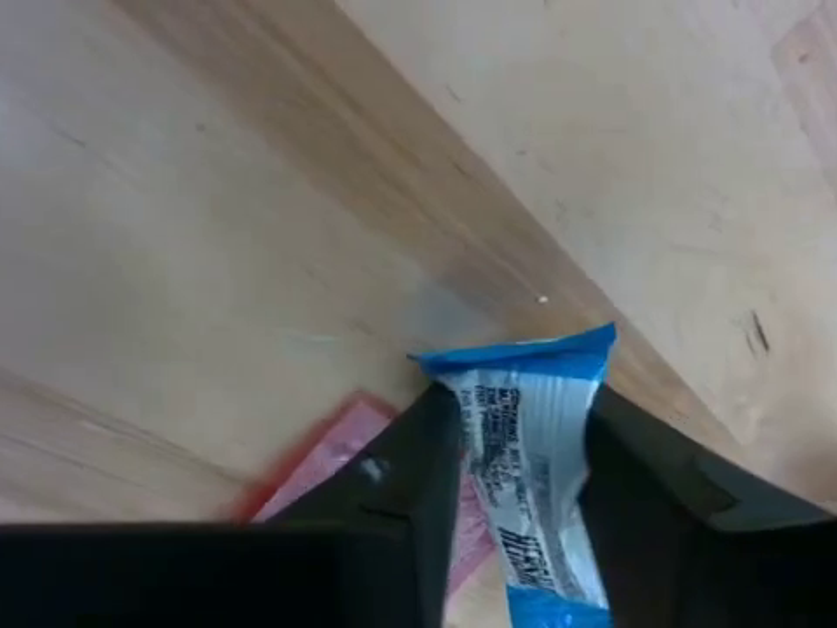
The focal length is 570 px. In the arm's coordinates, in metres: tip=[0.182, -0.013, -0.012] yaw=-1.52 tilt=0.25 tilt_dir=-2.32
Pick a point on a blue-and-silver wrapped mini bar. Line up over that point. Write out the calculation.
Blue-and-silver wrapped mini bar: pixel (530, 471)
Where the gripper would land: (525, 404)
Gap right in the picture ≈ -0.003 m
Gap up in the picture ≈ -0.002 m
Picture right, in the arm's axes = (cos(yaw), sin(yaw)) = (cos(-1.52), sin(-1.52)) = (0.051, -0.999)
Picture up, in the arm's axes = (-sin(yaw), cos(yaw)) = (0.999, 0.051)
Move = gap right · picture right + gap up · picture up = -0.003 · (0.051, -0.999) + (-0.002) · (0.999, 0.051) = (-0.002, 0.003) m
New position = tip + move = (0.182, -0.013) + (-0.002, 0.003) = (0.180, -0.010) m
Length of the move = √((-0.002)² + 0.003²) = 0.004 m
Lined up to begin with (within 0.02 m)? 0.004 < 0.02, so yes
